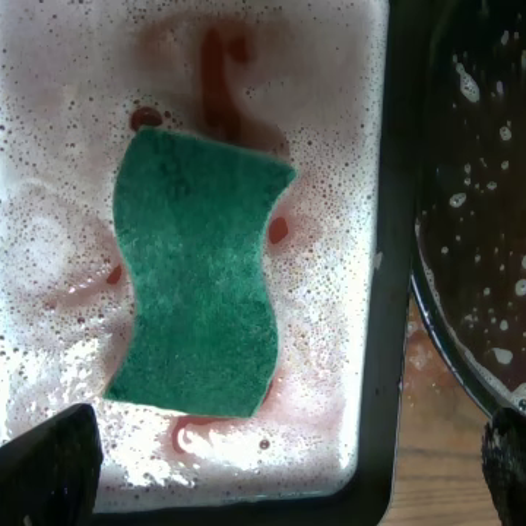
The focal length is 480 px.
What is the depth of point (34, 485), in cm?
7.3
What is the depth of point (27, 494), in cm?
7.1
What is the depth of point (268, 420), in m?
0.233
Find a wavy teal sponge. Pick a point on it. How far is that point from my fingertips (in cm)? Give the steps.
Where the fingertips would meet: at (288, 432), depth ≈ 9.5 cm
Wavy teal sponge: at (199, 189), depth ≈ 19.3 cm
Ahead = object depth - fingertip depth = 19.3 - 9.5 = 9.8 cm
Right of the fingertips ≈ -3.7 cm
Down from the fingertips ≈ -6.4 cm
Distance = √(ahead² + right² + down²) = √(9.8² + (-3.7)² + (-6.4)²) = 12.3 cm
